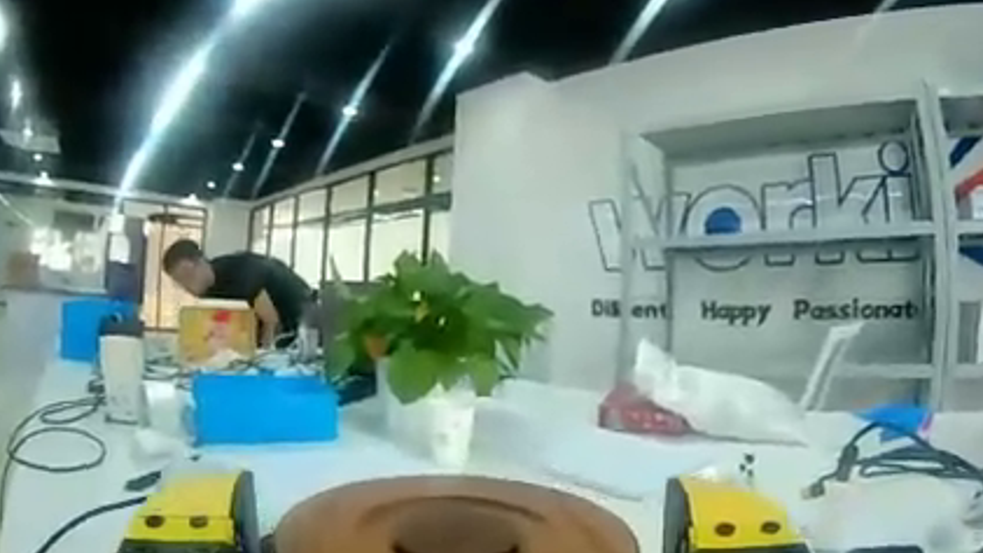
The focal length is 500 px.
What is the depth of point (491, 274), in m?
3.596
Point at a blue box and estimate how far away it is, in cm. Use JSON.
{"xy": [239, 407], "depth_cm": 62.9}
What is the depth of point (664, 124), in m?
2.294
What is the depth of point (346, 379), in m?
0.978
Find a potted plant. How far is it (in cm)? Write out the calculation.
Location: (442, 334)
Edge pixels: (355, 301), (494, 386)
Apparent span = √((494 − 355)² + (386 − 301)²) = 163 px
True span ≈ 27.5 cm
Distance = focal length × true span ÷ apparent span = 500 × 27.5 ÷ 163 = 84.4 cm
